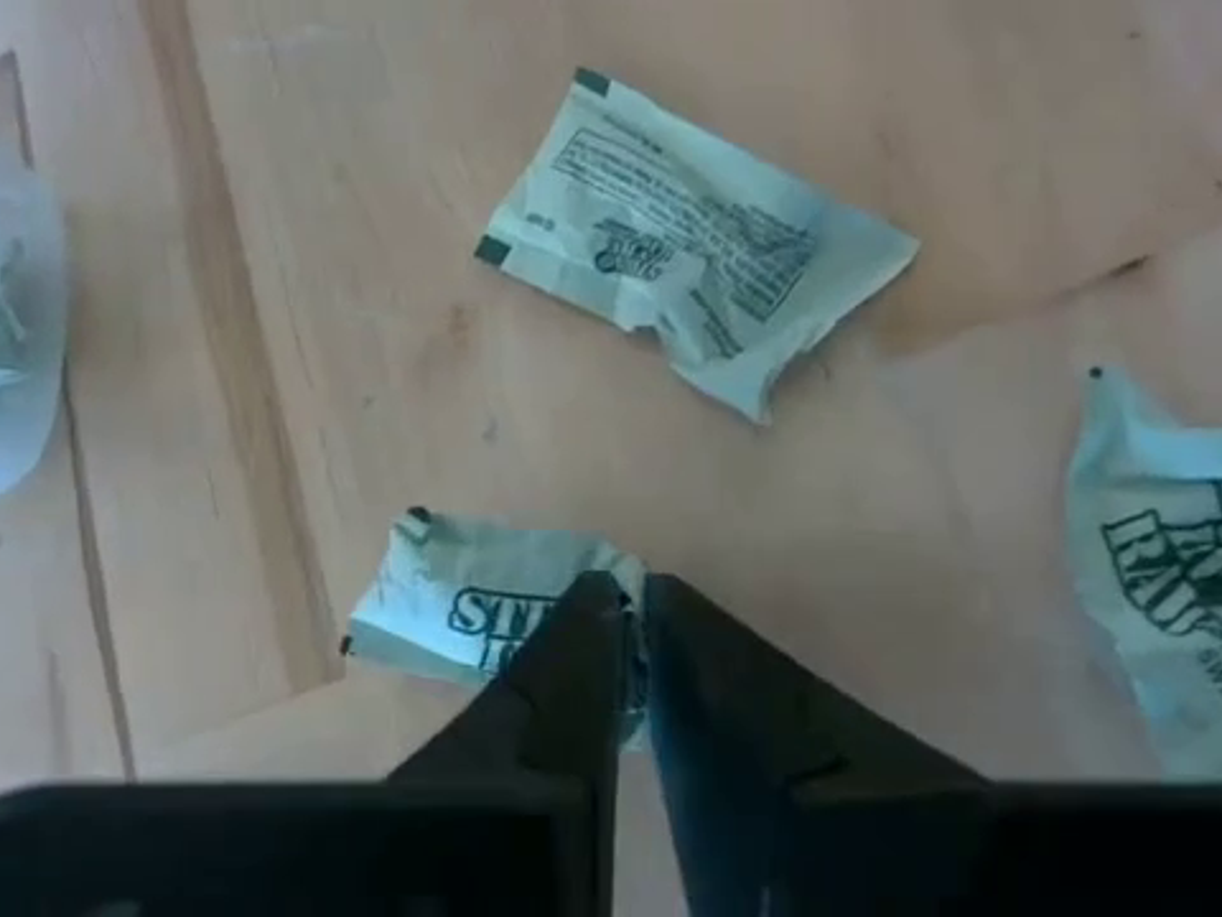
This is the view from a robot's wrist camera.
The width across the flatter packet near x=647, y=225 works out to 2.7 cm.
The camera sees the flatter packet near x=647, y=225 at a depth of 11.6 cm.
